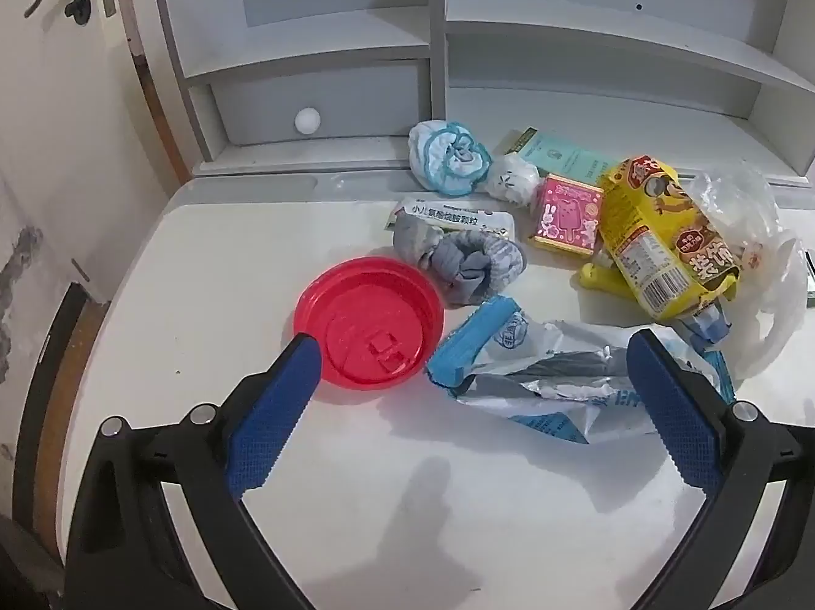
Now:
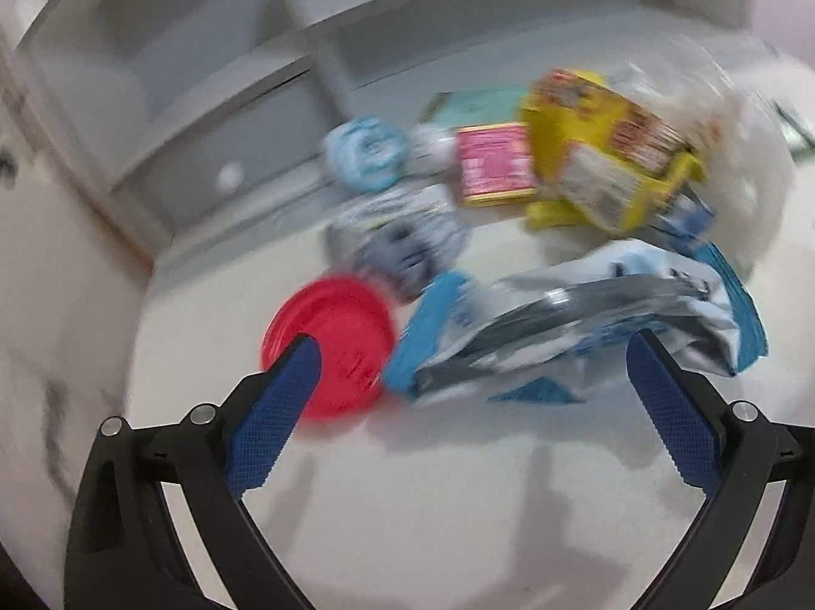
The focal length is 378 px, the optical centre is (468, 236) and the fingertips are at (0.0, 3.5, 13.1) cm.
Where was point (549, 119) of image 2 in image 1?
[629, 198]
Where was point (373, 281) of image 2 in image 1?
[428, 277]
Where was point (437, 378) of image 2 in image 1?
[479, 386]
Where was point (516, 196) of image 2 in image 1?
[577, 252]
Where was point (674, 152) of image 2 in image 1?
[725, 271]
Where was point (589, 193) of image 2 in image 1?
[643, 275]
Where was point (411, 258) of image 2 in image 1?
[472, 272]
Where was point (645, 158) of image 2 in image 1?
[699, 266]
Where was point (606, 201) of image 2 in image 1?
[655, 288]
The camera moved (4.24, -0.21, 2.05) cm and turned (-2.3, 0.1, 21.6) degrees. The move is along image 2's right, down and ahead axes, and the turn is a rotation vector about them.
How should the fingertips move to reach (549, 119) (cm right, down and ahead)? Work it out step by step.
In image 1: (629, 198)
Lens distortion: too large to triangulate
Depth by eye ~ 22.5 cm
Right of the camera ~ 5.1 cm
Down from the camera ~ -7.3 cm
From the fingertips = (right, down, depth) - fingertips = (5.1, -7.3, 22.5) - (0.0, 3.5, 13.1) = (5.1, -10.8, 9.4) cm
Between the fingers? no
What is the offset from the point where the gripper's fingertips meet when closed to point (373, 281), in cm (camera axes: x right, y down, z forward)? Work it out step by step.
In image 1: (428, 277)
Lens distortion: small
Without the rotation = (428, 277) rotated by (2.3, -0.1, -21.6) degrees = (443, 274)
Parallax in x = 443 - 373 = 70 px
Pixels from centre = 443 - 468 = -25 px
Depth = (focal length * move right - pixels from centre * move ahead) / parallax = (378 * 4.24 - (-25) * 2.05) / 70 = (1602.72 - (-51.25)) / 70 = 1653.97 / 70 = 23.6 cm
Right of the camera ~ -6.1 cm
Down from the camera ~ 2.9 cm
From the fingertips = (right, down, depth) - fingertips = (-6.1, 2.9, 23.6) - (0.0, 3.5, 13.1) = (-6.1, -0.6, 10.5) cm
Between the fingers? no
